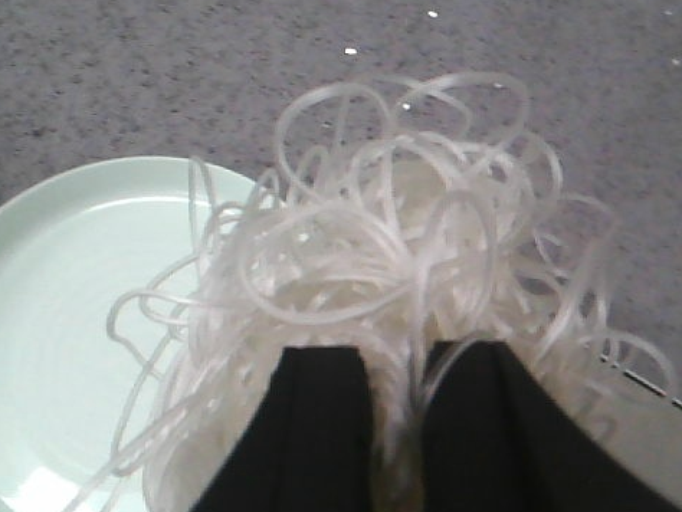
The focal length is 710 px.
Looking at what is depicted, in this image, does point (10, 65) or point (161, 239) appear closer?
point (161, 239)

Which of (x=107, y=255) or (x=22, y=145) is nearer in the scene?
(x=107, y=255)

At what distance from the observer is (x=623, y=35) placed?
40.1cm

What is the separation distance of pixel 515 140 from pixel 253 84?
0.478ft

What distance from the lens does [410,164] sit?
146 mm

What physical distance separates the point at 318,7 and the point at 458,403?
0.351 meters

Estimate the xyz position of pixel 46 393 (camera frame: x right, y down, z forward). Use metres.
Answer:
(-0.123, 0.057, 0.311)

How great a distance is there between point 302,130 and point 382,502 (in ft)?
0.926

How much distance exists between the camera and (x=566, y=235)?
35.0 cm

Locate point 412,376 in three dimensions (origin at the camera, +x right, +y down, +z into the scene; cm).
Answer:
(1.2, 1.9, 11.6)

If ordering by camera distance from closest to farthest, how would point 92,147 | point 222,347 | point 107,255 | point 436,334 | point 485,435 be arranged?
1. point 485,435
2. point 436,334
3. point 222,347
4. point 107,255
5. point 92,147

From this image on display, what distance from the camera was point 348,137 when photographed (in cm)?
37.3

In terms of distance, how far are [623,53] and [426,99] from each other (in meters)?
0.120

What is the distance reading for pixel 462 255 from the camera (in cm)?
13.4

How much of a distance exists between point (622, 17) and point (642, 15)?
0.042ft

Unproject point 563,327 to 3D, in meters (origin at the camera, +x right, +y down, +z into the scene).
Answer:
(0.050, 0.016, 0.159)

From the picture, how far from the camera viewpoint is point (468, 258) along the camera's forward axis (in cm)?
13.4

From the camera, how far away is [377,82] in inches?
15.23

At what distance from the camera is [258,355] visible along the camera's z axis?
0.141 metres

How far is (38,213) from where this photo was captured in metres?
0.335

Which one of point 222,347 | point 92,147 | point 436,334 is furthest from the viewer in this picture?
point 92,147

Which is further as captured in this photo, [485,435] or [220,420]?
[220,420]

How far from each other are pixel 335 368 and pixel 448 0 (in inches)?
13.88
